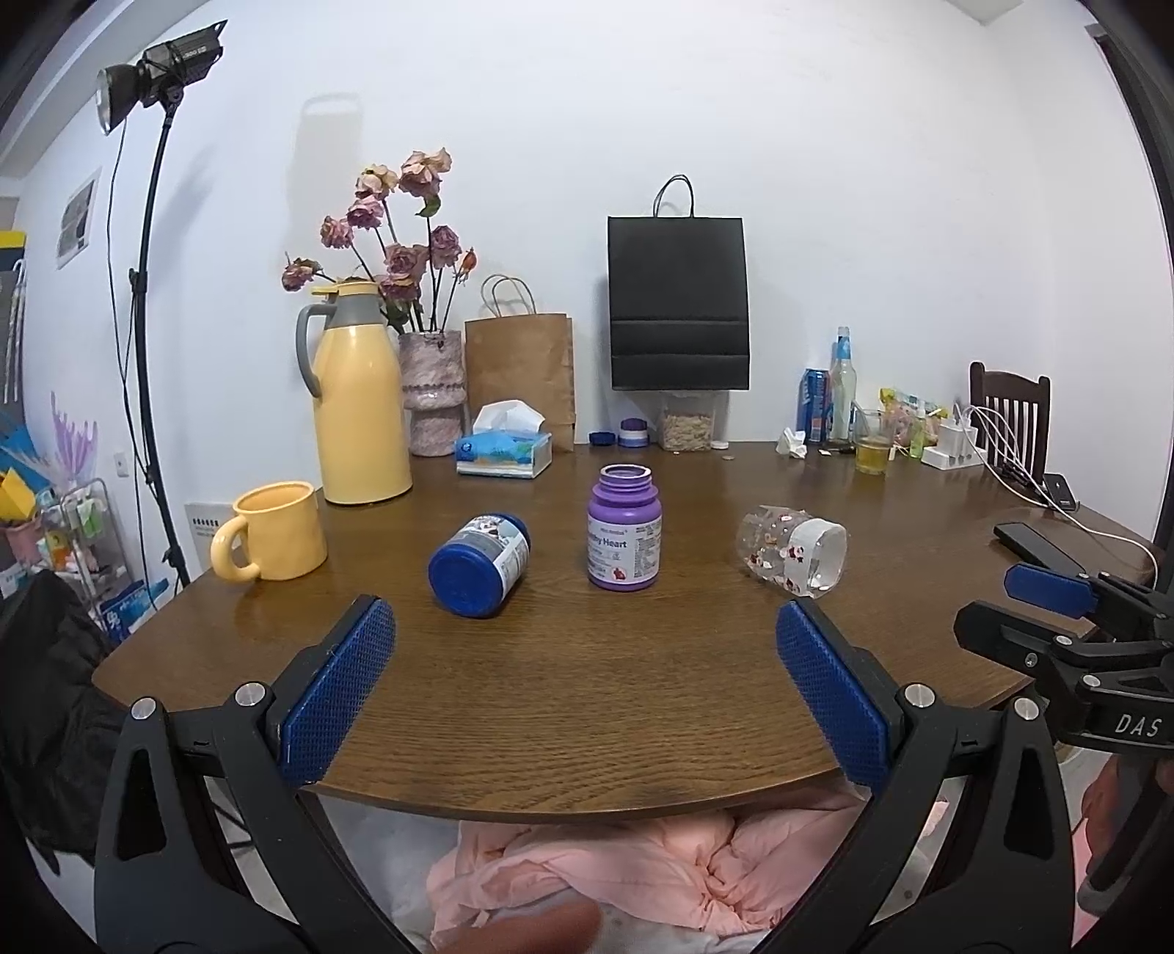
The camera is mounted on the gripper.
The yellow mug, when compared with the toppled blue-lidded bottle at (480, 563) in the photo, sits on the left.
For the yellow mug to get to the upright purple bottle at (624, 528), it must be dragged across the image to the right.
